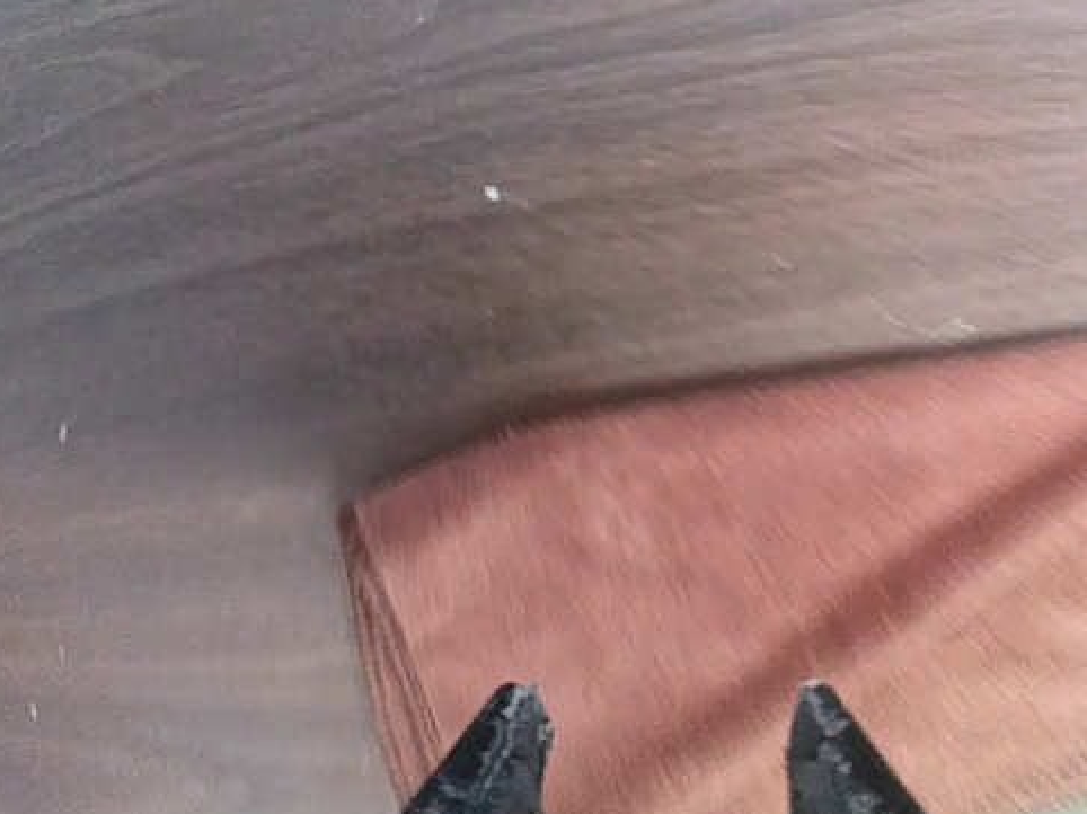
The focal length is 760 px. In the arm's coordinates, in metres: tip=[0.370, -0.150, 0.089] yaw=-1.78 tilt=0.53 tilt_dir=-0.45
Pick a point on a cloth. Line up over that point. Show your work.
Cloth: at (1058, 555)
Going straight down, the gripper lands at: (615, 584)
Offset right in the image ≈ 0.125 m
Offset up in the image ≈ -0.002 m
Image right, in the arm's axes = (cos(yaw), sin(yaw)) = (cos(-1.78), sin(-1.78)) = (-0.208, -0.978)
Image up, in the arm's axes = (-sin(yaw), cos(yaw)) = (0.978, -0.208)
Move = offset right × image right + offset up × image up = 0.125 × (-0.208, -0.978) + (-0.002) × (0.978, -0.208) = (-0.028, -0.122) m
New position = tip + move = (0.370, -0.150) + (-0.028, -0.122) = (0.342, -0.272) m
Length of the move = √((-0.028)² + (-0.122)²) = 0.125 m
Lined up to begin with (within 0.02 m)? 0.125 ≥ 0.02, so no
